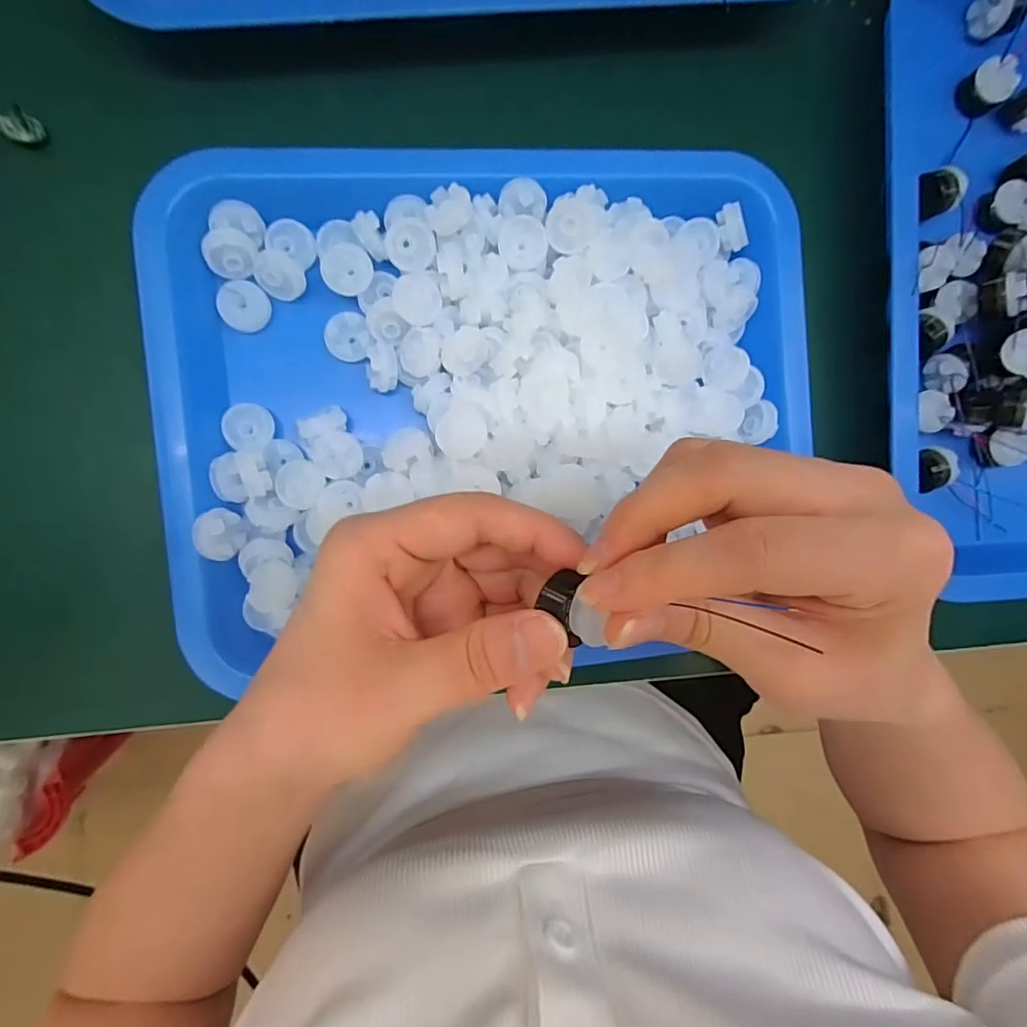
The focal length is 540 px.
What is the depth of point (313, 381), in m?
0.21
